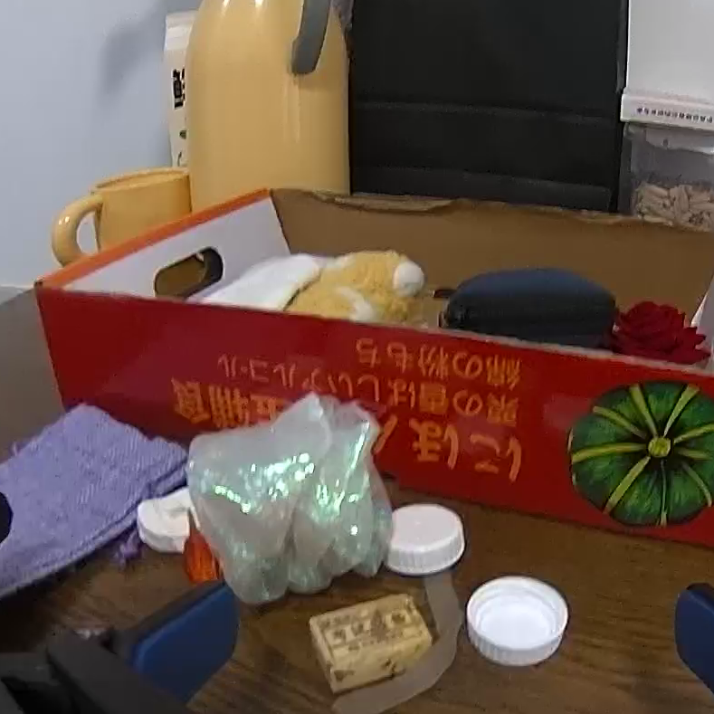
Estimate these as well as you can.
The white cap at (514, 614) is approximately 3.0 cm in width.
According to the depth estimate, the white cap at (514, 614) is 19.5 cm from the camera.
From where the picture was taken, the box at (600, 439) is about 22.3 cm away.
